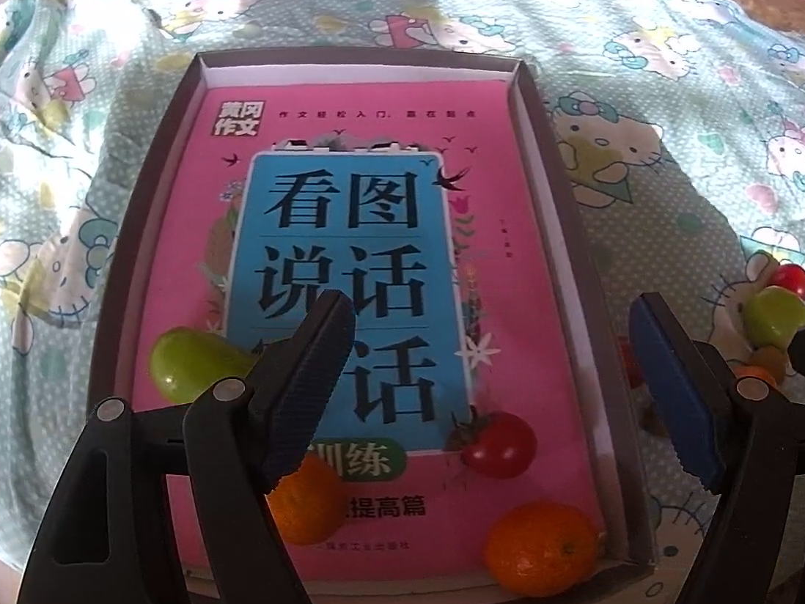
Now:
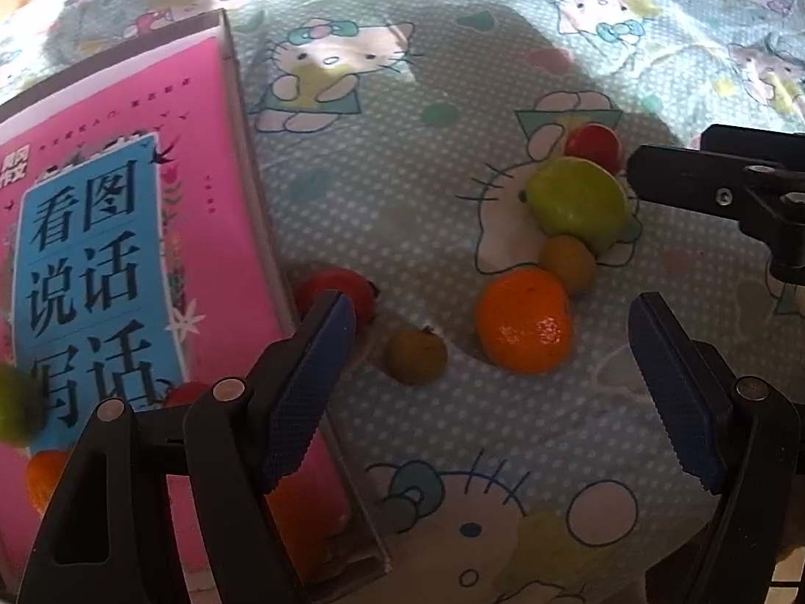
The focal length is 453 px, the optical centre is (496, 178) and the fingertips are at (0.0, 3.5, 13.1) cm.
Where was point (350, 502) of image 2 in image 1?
[608, 521]
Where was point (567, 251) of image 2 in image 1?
[770, 358]
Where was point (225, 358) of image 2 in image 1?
[515, 394]
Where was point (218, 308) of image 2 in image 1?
[513, 347]
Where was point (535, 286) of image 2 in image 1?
[752, 377]
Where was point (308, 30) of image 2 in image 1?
[577, 102]
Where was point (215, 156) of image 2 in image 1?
[511, 203]
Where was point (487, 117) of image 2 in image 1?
[721, 235]
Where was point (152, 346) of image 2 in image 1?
[437, 366]
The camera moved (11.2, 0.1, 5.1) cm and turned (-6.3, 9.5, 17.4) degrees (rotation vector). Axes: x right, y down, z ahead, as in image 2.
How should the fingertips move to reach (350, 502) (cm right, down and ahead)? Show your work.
Same point in image 1: (608, 521)
Lens distortion: too large to triangulate
Depth ≈ 12.3 cm
Right of the camera ≈ -5.1 cm
Down from the camera ≈ 11.4 cm
From the fingertips = (right, down, depth) − fingertips = (-5.1, 11.4, 12.3) − (0.0, 3.5, 13.1) = (-5.1, 7.9, -0.8) cm
Would closing now pinch that exact spot? no
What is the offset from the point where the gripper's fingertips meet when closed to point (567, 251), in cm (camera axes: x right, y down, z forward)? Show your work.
Same point in image 1: (770, 358)
Lens distortion: too large to triangulate
Depth ≈ 19.0 cm
Right of the camera = (x − centre x) × depth ÷ focal length = (567 − 496) × 19.0 ÷ 453 = 3.0 cm
Down from the camera = (y − centre y) × depth ÷ focal length = (251 − 178) × 19.0 ÷ 453 = 3.1 cm
From the fingertips = (right, down, depth) − fingertips = (3.0, 3.1, 19.0) − (0.0, 3.5, 13.1) = (3.0, -0.4, 5.9) cm
Would closing now pinch that exact spot? no
